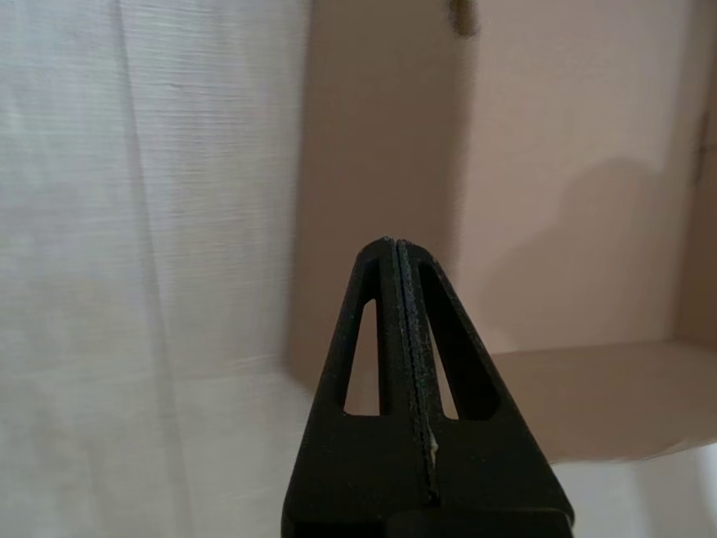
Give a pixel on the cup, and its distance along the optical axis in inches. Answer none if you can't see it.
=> none
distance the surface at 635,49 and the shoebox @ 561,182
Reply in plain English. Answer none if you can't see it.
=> The surface at 635,49 and the shoebox @ 561,182 sit about 3.6 inches from each other.
